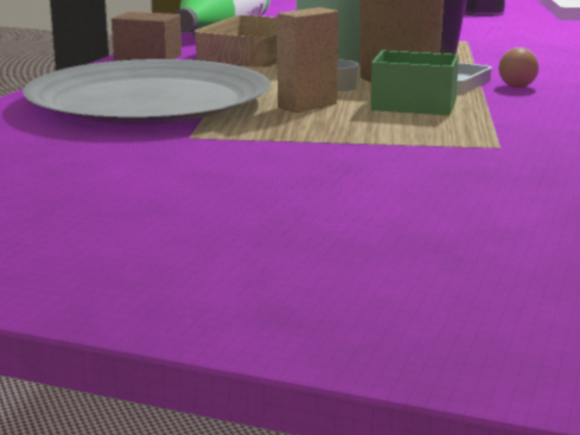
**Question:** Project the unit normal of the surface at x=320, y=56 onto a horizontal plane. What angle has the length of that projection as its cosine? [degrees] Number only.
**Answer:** 0

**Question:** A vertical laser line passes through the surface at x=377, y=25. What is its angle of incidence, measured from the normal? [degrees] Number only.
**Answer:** 89

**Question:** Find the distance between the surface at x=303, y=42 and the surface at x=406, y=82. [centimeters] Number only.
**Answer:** 11

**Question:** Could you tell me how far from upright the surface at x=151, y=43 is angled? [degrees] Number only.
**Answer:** 0

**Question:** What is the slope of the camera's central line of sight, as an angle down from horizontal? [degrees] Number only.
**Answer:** 21

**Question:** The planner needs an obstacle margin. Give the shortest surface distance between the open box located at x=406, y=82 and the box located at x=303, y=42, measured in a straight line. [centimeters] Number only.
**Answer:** 4

